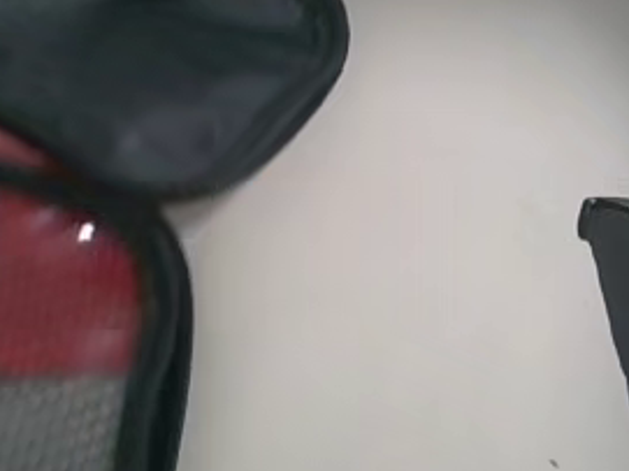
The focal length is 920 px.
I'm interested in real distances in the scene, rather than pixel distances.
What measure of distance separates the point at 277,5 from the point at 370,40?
0.032 m

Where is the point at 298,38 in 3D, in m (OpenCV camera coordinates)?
(-0.005, -0.063, 0.287)

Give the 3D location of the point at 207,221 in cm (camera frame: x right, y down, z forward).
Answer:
(-2.9, -0.4, 24.6)

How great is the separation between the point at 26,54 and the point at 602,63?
0.600 feet

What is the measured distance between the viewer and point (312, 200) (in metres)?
0.255

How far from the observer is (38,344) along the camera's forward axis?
0.216 meters

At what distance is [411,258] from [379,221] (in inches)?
0.54

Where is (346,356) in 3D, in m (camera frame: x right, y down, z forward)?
(0.007, 0.030, 0.232)

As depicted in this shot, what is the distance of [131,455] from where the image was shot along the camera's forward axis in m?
0.207

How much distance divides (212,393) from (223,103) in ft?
0.295

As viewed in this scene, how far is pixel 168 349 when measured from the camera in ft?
0.728

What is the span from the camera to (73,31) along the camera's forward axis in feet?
0.887

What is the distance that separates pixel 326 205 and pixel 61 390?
3.48 inches

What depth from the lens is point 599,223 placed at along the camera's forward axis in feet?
0.352

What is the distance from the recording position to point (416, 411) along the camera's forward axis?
8.91 inches

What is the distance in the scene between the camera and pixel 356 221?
10.00 inches

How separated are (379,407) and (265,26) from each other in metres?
0.128

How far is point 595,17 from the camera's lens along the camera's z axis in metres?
0.313
